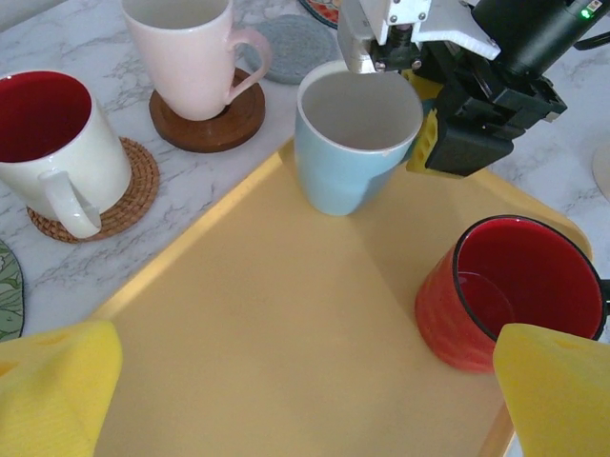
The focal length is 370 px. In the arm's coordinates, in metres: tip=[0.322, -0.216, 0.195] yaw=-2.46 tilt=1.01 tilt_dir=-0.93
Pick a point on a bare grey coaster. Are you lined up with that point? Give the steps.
Bare grey coaster: at (285, 48)
Spot straight below the gripper: (286, 395)
Gap right in the picture ≈ -0.016 m
Gap up in the picture ≈ 0.348 m
Picture right, in the arm's axes = (cos(yaw), sin(yaw)) = (cos(-2.46), sin(-2.46)) = (-0.777, -0.630)
Picture up, in the arm's axes = (-sin(yaw), cos(yaw)) = (0.630, -0.777)
Move = gap right · picture right + gap up · picture up = -0.016 · (-0.777, -0.630) + 0.348 · (0.630, -0.777) = (0.232, -0.260) m
Goal = tip + move = (0.322, -0.216) + (0.232, -0.260) = (0.554, -0.476) m
Distance to move = √(0.232² + (-0.260)²) = 0.348 m
Lined up (within 0.02 m)? 0.348 ≥ 0.02, so no
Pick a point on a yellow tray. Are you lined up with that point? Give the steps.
Yellow tray: at (268, 333)
Spot straight below the gripper: (286, 395)
Gap right in the picture ≈ -0.015 m
Gap up in the picture ≈ 0.040 m
Picture right, in the arm's axes = (cos(yaw), sin(yaw)) = (cos(-2.46), sin(-2.46)) = (-0.777, -0.630)
Picture up, in the arm's axes = (-sin(yaw), cos(yaw)) = (0.630, -0.777)
Move = gap right · picture right + gap up · picture up = -0.015 · (-0.777, -0.630) + 0.040 · (0.630, -0.777) = (0.037, -0.022) m
Goal = tip + move = (0.322, -0.216) + (0.037, -0.022) = (0.359, -0.238) m
Distance to move = √(0.037² + (-0.022)²) = 0.043 m
Lined up (within 0.02 m)? 0.043 ≥ 0.02, so no
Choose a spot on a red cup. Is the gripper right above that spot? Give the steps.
Red cup: at (515, 296)
Spot straight below the gripper: (286, 395)
Gap right in the picture ≈ 0.169 m
Gap up in the picture ≈ 0.070 m
Picture right, in the arm's axes = (cos(yaw), sin(yaw)) = (cos(-2.46), sin(-2.46)) = (-0.777, -0.630)
Picture up, in the arm's axes = (-sin(yaw), cos(yaw)) = (0.630, -0.777)
Move = gap right · picture right + gap up · picture up = 0.169 · (-0.777, -0.630) + 0.070 · (0.630, -0.777) = (-0.087, -0.161) m
Goal = tip + move = (0.322, -0.216) + (-0.087, -0.161) = (0.235, -0.377) m
Distance to move = √((-0.087)² + (-0.161)²) = 0.183 m
Lined up (within 0.02 m)? 0.183 ≥ 0.02, so no
